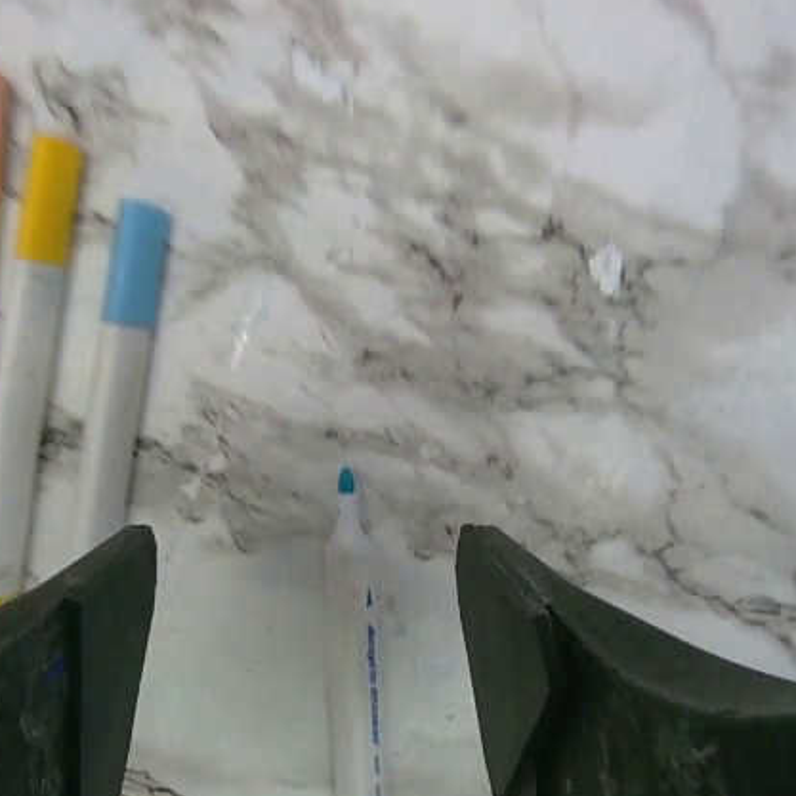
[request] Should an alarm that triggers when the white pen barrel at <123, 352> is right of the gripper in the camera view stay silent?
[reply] Yes.
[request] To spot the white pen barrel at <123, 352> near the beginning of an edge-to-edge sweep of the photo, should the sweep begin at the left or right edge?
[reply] Left.
